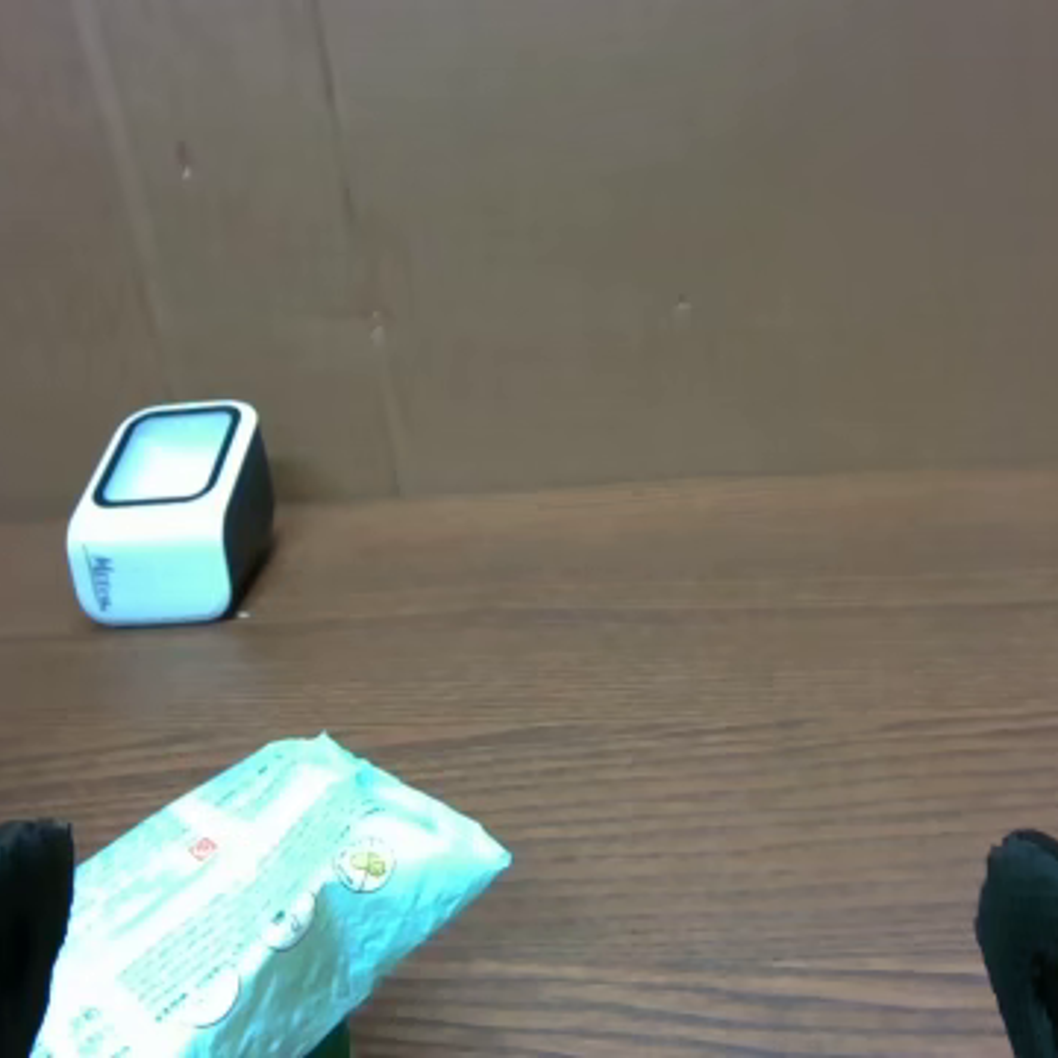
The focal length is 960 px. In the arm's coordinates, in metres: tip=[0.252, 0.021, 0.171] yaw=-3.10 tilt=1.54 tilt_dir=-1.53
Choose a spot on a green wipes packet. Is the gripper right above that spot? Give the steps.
Green wipes packet: pixel (292, 877)
Spot straight below the gripper: below the picture
Offset right in the picture ≈ -0.057 m
Offset up in the picture ≈ 0.073 m
Picture right, in the arm's axes = (cos(yaw), sin(yaw)) = (cos(-3.10), sin(-3.10)) = (-0.999, -0.042)
Picture up, in the arm's axes = (-sin(yaw), cos(yaw)) = (0.042, -0.999)
Move = offset right × picture right + offset up × picture up = -0.057 × (-0.999, -0.042) + 0.073 × (0.042, -0.999) = (0.060, -0.071) m
Target = tip + move = (0.252, 0.021) + (0.060, -0.071) = (0.312, -0.050) m
Length of the move = √(0.060² + (-0.071)²) = 0.093 m
Lined up (within 0.02 m)? 0.093 ≥ 0.02, so no
